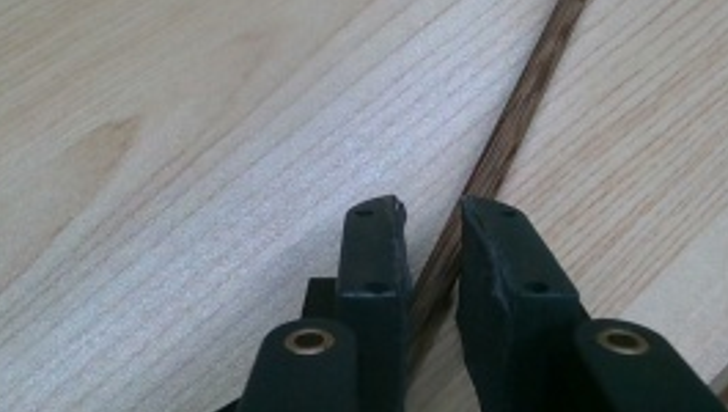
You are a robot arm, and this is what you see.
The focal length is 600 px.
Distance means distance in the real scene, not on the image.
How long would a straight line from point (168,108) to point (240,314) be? 0.05 m
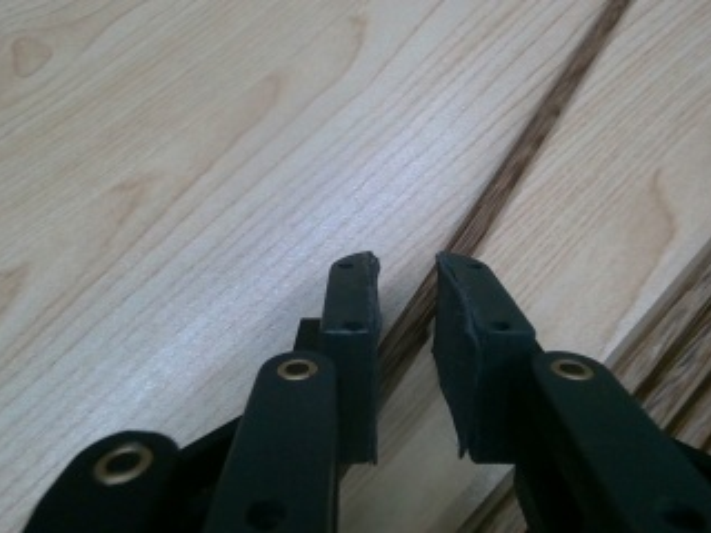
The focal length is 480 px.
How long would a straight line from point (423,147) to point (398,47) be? 0.04 m
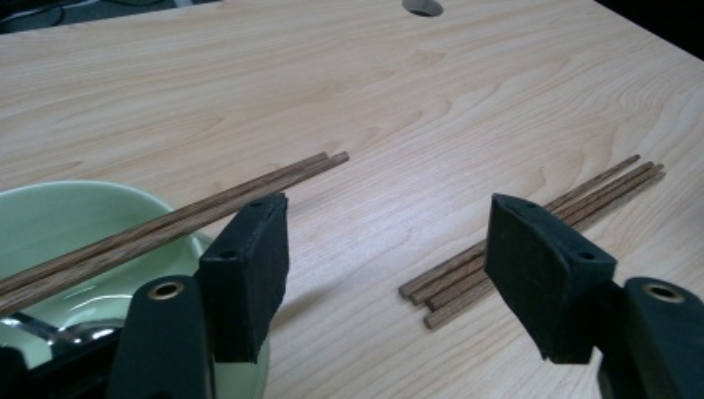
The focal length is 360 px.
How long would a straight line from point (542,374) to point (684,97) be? 0.36 m
